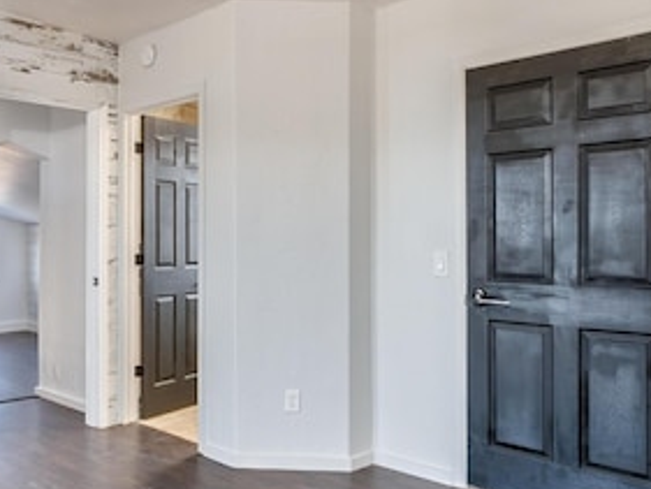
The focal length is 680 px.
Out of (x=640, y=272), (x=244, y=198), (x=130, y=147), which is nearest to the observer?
(x=640, y=272)

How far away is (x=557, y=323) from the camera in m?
3.42

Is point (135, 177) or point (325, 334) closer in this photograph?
point (325, 334)

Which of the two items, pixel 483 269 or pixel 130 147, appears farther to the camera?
pixel 130 147

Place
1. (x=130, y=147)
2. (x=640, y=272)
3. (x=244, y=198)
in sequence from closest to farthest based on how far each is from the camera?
(x=640, y=272) < (x=244, y=198) < (x=130, y=147)

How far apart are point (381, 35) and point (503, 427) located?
218cm

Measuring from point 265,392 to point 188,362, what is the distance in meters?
1.37

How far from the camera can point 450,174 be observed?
3759 mm

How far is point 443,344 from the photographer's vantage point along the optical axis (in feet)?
12.4

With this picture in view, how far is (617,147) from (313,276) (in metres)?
1.53

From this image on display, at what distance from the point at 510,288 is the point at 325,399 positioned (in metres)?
1.12

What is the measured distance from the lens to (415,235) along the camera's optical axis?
389cm

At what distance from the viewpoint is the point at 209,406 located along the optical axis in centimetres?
393

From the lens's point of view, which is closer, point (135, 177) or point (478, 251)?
point (478, 251)

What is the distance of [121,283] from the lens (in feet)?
14.5

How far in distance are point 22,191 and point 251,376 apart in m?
5.40

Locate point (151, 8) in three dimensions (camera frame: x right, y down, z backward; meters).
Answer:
(-1.00, -1.36, -3.83)

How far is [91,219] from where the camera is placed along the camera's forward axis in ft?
14.5

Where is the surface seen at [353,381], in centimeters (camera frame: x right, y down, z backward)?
(13, 75, -385)

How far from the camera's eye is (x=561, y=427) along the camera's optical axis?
11.2ft

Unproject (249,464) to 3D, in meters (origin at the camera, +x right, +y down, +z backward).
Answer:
(-0.44, 1.22, -3.76)

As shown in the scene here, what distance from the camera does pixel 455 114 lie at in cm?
374

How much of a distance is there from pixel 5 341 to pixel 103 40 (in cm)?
509
